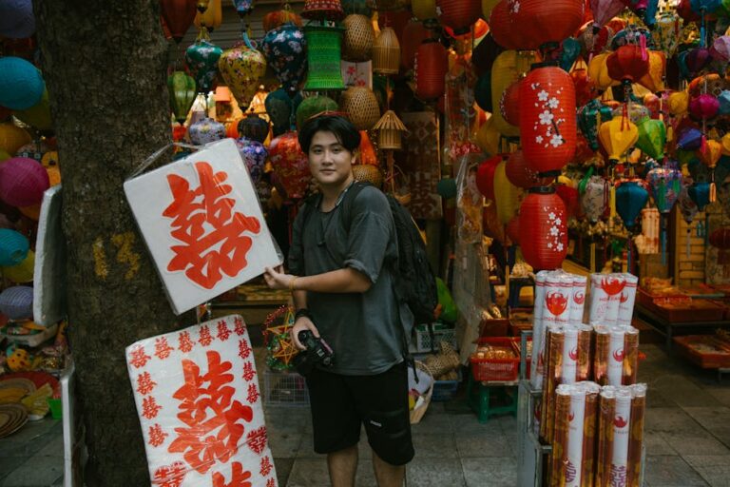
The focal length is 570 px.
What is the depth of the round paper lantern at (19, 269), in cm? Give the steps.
Edges: (0, 267), (34, 266)
Real span ~ 25.4 cm
Apparent span = sqrt((34 - 0)**2 + (267 - 266)**2) = 34 px
Distance from the camera = focal length * real span / apparent span = 570 * 25.4 / 34 = 425.8 cm
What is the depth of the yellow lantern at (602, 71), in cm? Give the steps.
Edges: (597, 54), (605, 90)
Real span ~ 33.6 cm
Apparent span = sqrt((605 - 597)**2 + (90 - 54)**2) = 37 px
Distance from the camera = focal length * real span / apparent span = 570 * 33.6 / 37 = 517.6 cm
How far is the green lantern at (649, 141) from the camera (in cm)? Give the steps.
Edges: (654, 118), (654, 159)
Real span ~ 36.5 cm
Apparent span = 159 - 118 = 41 px
Distance from the camera = focal length * real span / apparent span = 570 * 36.5 / 41 = 507.4 cm
